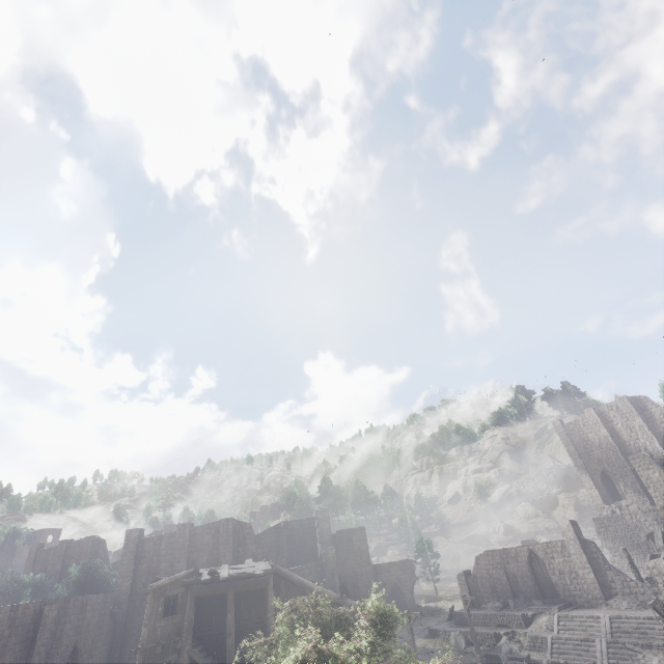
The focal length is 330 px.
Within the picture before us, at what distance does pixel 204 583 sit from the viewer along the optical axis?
69.6 feet

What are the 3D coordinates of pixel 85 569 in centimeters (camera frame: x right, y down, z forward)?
(-3120, 3001, 4203)

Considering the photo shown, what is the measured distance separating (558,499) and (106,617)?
74646mm

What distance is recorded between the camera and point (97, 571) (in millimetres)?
42781

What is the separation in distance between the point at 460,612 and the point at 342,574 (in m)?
14.8

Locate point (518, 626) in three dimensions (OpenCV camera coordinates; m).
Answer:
(16.85, 26.62, 30.05)

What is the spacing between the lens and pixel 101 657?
1065 inches

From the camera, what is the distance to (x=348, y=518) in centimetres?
7169

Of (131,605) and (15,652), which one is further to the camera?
(131,605)

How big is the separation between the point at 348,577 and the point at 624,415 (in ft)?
141

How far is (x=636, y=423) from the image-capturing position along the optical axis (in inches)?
1716

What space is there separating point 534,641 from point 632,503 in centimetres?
2593

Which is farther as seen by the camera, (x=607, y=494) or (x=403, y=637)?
(x=607, y=494)

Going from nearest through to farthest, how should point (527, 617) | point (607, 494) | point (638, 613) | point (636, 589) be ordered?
point (638, 613) → point (636, 589) → point (527, 617) → point (607, 494)

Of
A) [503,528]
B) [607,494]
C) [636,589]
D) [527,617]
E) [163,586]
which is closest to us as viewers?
[163,586]

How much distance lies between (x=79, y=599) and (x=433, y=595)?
4659cm

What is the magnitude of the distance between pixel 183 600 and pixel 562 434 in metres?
53.9

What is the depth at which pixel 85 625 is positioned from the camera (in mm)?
25828

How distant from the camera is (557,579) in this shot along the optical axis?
3130 centimetres

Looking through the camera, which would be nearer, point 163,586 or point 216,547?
point 163,586

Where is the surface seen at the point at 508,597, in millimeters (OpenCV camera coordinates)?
(18265, 27371, 34281)

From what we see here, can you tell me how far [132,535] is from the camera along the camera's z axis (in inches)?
1307

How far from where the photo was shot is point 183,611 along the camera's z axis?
18.9 metres
